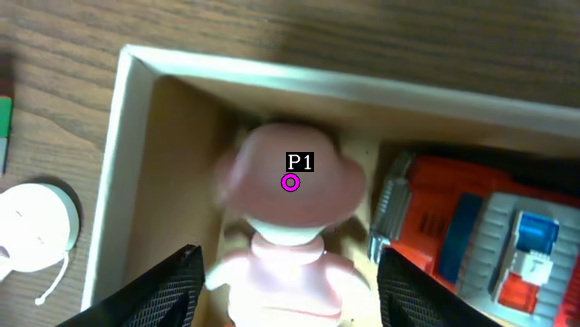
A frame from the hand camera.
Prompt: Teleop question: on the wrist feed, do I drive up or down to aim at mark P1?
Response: up

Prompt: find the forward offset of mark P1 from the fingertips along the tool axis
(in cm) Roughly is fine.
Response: 3 centimetres

